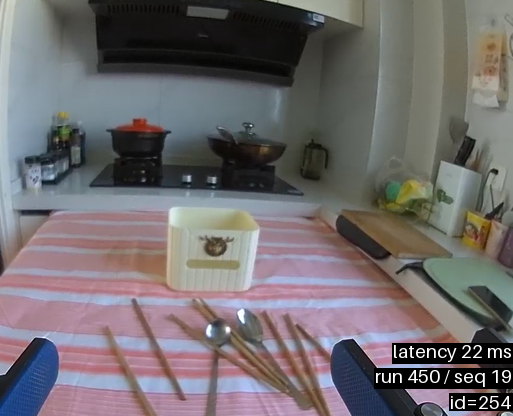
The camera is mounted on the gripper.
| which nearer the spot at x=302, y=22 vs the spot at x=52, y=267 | spot at x=52, y=267 |
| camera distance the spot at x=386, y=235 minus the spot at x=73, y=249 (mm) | 186 |
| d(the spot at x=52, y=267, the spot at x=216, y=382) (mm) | 418 |
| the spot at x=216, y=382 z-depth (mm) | 365 |
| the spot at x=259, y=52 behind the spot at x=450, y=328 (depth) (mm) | 783 |
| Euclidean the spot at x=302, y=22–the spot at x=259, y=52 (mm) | 258 |
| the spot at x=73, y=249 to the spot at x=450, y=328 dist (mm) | 817 |
